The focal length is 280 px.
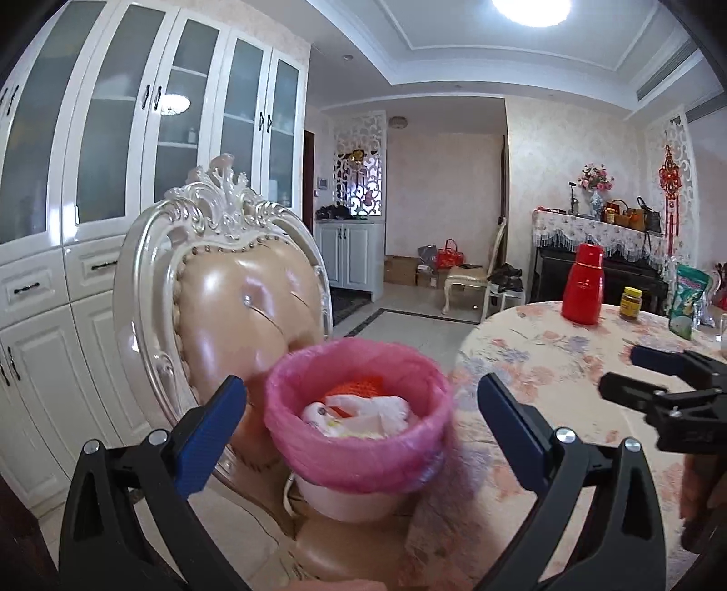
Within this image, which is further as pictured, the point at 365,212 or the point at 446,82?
the point at 365,212

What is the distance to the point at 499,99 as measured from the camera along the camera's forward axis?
2.189m

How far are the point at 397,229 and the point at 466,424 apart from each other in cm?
425.8

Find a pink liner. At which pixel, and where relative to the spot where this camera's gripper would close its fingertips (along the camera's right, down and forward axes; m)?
[364, 454], offset (0.001, 0.113, 0.109)

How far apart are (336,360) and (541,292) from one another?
228.2cm

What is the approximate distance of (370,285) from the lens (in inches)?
133.63

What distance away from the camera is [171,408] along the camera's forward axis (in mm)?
205

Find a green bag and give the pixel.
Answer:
(688, 300)

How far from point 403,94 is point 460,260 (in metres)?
2.416

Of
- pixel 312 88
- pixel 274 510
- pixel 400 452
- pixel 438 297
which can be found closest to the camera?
pixel 400 452

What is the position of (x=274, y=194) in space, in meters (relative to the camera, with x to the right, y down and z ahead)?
(-0.560, -0.668, 1.633)

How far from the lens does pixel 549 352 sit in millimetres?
493

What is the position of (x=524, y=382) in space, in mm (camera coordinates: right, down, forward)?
(269, 138, 399)

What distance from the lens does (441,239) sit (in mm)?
4094

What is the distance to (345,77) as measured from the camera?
7.233ft

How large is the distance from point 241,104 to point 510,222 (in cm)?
254.8

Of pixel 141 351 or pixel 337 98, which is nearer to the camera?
pixel 141 351

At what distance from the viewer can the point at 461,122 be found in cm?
311.6

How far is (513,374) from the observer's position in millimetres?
424
